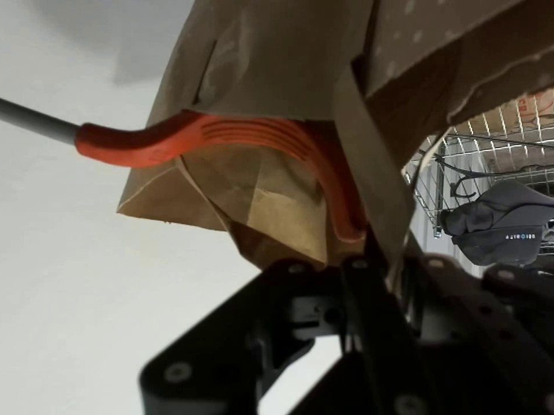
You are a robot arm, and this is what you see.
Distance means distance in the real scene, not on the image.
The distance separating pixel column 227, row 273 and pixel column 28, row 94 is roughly 35.4 centimetres.
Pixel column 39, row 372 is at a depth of 45.4 centimetres.
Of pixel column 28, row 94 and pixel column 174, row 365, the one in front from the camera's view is pixel column 174, row 365.
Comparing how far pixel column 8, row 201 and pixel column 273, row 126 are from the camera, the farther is pixel column 8, row 201.
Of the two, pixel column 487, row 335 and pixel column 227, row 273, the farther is pixel column 227, row 273.
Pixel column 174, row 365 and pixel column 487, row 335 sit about 6.6 centimetres from each other.
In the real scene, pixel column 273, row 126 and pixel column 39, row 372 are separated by 43.1 centimetres, point to point.
